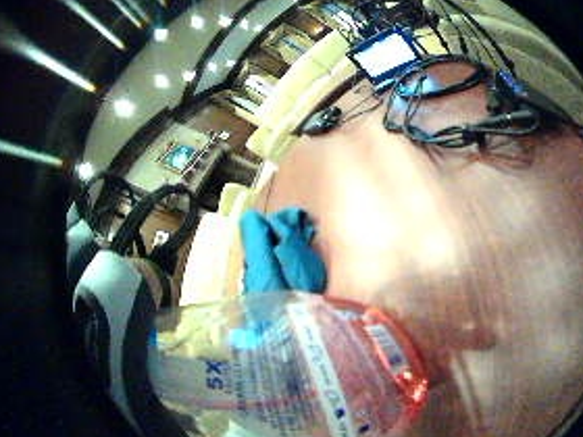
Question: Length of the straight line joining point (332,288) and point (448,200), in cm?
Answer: 15.7 cm

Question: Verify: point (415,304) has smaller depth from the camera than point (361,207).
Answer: yes

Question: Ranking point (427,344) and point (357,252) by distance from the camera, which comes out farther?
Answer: point (357,252)

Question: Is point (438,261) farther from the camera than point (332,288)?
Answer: no

